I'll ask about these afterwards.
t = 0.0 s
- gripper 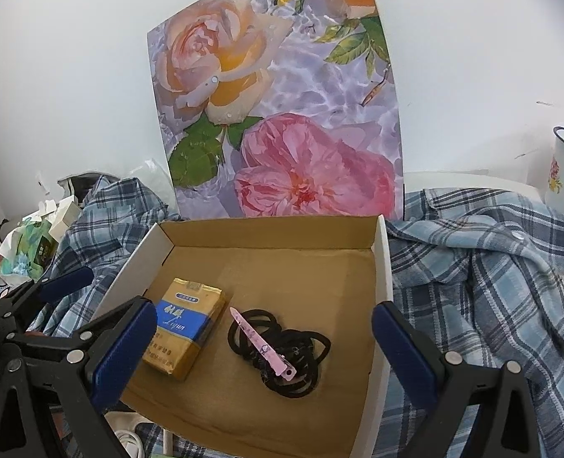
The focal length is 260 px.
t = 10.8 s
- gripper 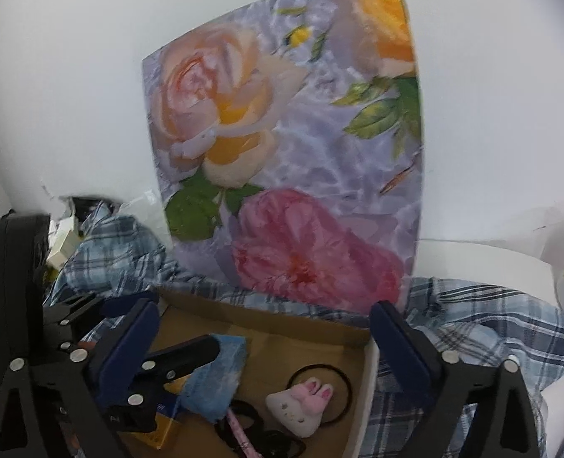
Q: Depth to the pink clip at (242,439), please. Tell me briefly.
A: 14.3 centimeters.
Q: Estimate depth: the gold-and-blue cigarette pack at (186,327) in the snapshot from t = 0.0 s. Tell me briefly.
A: Estimated at 18.3 centimeters.
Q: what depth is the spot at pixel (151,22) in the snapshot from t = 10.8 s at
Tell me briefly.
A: Somewhere near 22.2 centimeters.
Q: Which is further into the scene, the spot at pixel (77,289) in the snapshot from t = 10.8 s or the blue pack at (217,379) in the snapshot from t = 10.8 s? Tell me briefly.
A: The spot at pixel (77,289) in the snapshot from t = 10.8 s is further.
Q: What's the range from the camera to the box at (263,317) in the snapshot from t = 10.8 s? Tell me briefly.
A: Around 21.5 centimeters.
